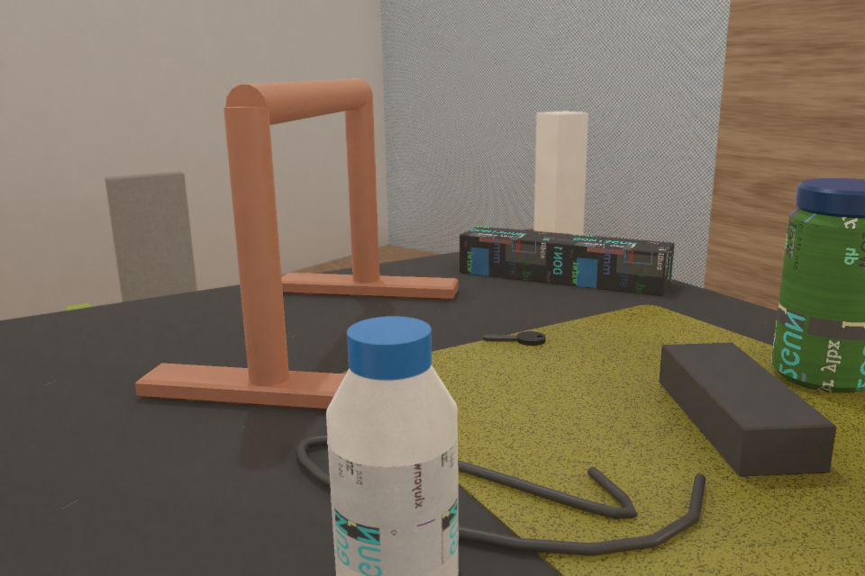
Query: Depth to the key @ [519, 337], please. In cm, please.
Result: 53.0
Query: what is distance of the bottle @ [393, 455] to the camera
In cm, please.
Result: 25.1
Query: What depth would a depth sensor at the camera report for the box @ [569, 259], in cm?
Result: 66.4
